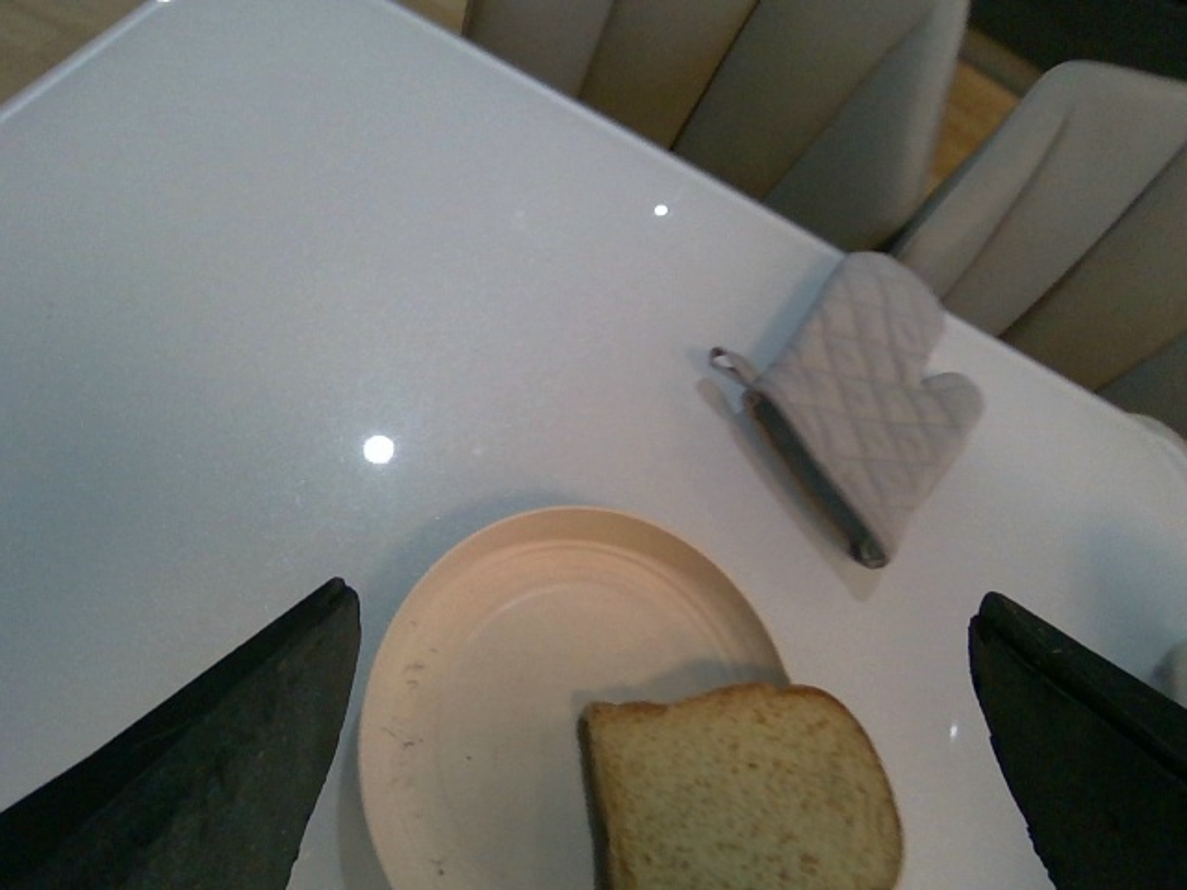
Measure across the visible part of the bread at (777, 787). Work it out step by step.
Real size ≈ 14.0 cm
Edges: (592, 787), (889, 787)
Apparent size = 889 - 592 = 297 px
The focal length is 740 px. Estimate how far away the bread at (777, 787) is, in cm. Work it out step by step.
Depth = focal length · real size / apparent size = 740 · 14.0 / 297 = 34.9 cm
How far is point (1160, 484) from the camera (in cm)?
66.1
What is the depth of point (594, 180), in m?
0.579
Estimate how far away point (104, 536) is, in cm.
33.2
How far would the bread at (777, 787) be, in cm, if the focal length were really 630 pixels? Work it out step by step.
Depth = focal length · real size / apparent size = 630 · 14.0 / 297 = 29.7 cm
